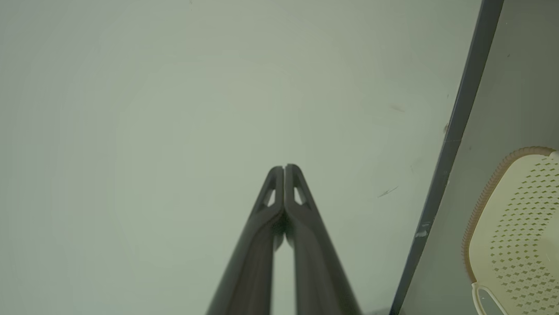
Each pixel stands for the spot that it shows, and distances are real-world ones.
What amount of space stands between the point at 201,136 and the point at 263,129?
13.1cm

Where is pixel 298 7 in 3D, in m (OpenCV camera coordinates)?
(0.032, -0.261, 0.452)

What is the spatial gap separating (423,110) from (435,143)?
105 millimetres

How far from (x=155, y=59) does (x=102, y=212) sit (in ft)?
1.28

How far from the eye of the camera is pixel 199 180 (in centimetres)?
58.4

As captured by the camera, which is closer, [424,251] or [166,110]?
[166,110]

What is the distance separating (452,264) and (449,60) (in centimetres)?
55.3

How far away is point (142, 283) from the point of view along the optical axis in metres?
0.74

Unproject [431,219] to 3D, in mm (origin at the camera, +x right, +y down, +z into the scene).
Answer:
(461, 187, 794)

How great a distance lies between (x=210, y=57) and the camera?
1.532 feet

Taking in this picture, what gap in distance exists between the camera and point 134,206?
59.6 centimetres

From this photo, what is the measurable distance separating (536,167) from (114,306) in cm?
107.7

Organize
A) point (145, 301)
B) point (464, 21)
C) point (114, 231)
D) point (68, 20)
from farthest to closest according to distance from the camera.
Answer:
point (145, 301)
point (114, 231)
point (464, 21)
point (68, 20)

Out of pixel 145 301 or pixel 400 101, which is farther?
pixel 145 301

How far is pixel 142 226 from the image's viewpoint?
0.63 m

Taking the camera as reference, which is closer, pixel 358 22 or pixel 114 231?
pixel 358 22

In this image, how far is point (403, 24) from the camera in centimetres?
48.5

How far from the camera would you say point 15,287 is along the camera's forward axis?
0.68m

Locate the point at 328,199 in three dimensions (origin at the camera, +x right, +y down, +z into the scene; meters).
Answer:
(0.134, 0.113, 0.713)

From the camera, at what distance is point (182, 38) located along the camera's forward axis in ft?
1.44

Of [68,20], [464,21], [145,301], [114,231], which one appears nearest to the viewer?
[68,20]

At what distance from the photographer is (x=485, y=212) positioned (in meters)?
0.42

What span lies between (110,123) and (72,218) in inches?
10.83
